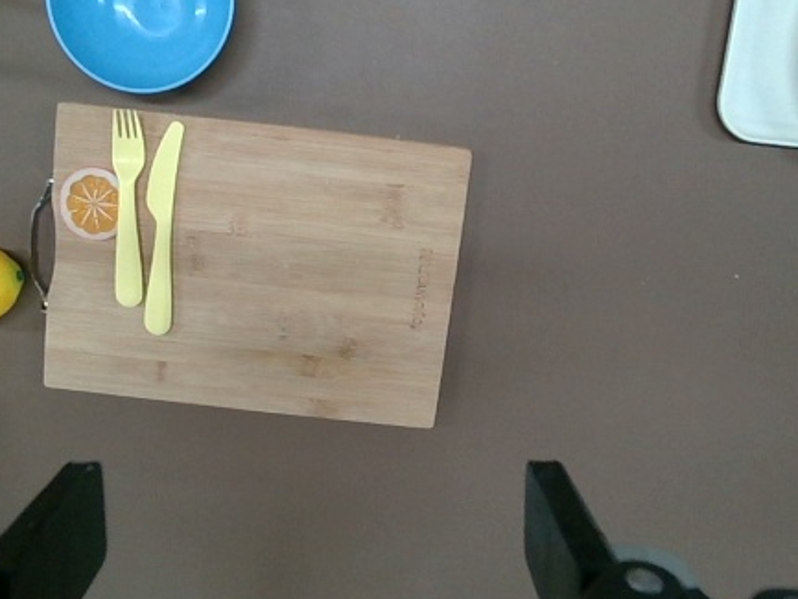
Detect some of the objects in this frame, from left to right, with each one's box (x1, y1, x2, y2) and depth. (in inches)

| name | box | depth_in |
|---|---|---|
| wooden cutting board | [44, 103, 470, 428] | 22.8 |
| orange slice | [59, 168, 118, 240] | 22.2 |
| yellow fork | [112, 109, 146, 306] | 21.9 |
| yellow knife | [144, 122, 184, 335] | 22.2 |

